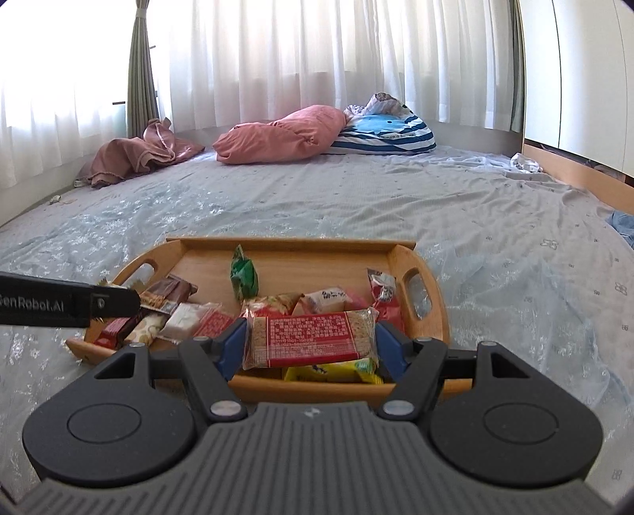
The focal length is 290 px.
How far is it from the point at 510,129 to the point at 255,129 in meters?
1.417

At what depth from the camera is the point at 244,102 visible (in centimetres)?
150.5

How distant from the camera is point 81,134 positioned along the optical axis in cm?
108.6

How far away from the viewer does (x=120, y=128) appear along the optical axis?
1.371 m

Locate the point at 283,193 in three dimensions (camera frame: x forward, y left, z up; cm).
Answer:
(69.8, 7.2, 14.3)

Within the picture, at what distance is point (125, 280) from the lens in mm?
306

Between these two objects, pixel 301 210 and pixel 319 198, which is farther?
pixel 319 198

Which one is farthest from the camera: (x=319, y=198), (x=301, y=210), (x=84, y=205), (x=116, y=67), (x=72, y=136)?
(x=116, y=67)

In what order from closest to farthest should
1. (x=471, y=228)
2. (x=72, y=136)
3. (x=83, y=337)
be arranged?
(x=83, y=337) < (x=471, y=228) < (x=72, y=136)

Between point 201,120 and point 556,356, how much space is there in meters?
1.875

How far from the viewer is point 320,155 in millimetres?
1170

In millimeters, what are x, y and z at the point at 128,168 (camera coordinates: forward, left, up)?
(1093, 824, 379)

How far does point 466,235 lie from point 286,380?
1.297 feet

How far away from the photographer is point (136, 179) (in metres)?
1.062

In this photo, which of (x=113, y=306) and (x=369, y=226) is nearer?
(x=113, y=306)

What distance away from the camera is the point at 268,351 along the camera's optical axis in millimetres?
131

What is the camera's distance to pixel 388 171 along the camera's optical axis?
0.889 meters

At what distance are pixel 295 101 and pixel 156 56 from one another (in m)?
1.001

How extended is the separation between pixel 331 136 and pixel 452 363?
1.145 m

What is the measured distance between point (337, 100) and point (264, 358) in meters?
1.609

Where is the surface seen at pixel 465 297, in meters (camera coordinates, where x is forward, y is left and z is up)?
(0.295, -0.168, -0.049)

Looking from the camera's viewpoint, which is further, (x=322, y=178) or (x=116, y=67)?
(x=116, y=67)

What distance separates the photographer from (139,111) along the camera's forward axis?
138.8 cm
